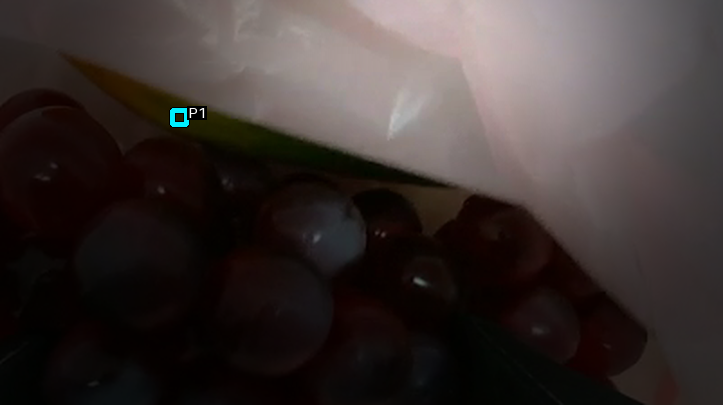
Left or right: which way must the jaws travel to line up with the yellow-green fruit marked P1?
left
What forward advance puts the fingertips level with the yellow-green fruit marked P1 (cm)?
about 2.0 centimeters
